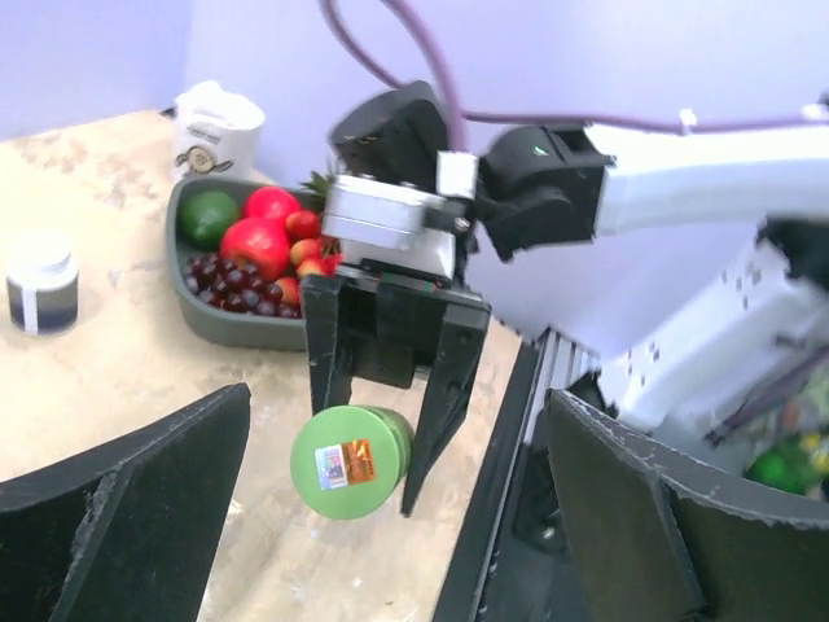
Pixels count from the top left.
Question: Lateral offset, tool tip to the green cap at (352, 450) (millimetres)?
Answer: Left: 23 millimetres

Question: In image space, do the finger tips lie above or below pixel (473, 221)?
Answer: Below

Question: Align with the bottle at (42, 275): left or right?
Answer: Left

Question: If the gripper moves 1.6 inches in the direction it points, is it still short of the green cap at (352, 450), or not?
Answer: No

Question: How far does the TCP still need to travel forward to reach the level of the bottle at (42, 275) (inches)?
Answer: 8.9 inches

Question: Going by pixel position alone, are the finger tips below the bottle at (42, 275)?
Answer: Yes

